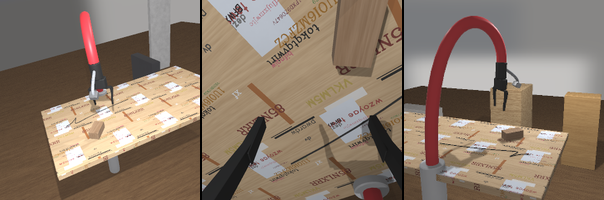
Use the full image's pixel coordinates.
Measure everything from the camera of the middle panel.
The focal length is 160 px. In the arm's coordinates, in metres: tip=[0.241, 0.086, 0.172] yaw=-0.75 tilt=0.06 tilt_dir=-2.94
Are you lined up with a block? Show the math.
Block: pixel (358, 22)
Where the gripper would land: (319, 55)
Offset right in the image ~ 0.046 m
Offset up in the image ~ 0.055 m
Image right, in the arm's axes = (cos(yaw), sin(yaw)) = (cos(-0.75), sin(-0.75)) = (0.732, -0.682)
Image up, in the arm's axes = (-sin(yaw), cos(yaw)) = (0.682, 0.732)
Move = offset right * image right + offset up * image up = 0.046 * (0.732, -0.682) + 0.055 * (0.682, 0.732) = (0.071, 0.009) m
Target = tip + move = (0.241, 0.086) + (0.071, 0.009) = (0.312, 0.095) m
Distance to move = sqrt(0.071**2 + 0.009**2) = 0.072 m
Lined up (within 0.02 m)? 0.072 >= 0.02, so no
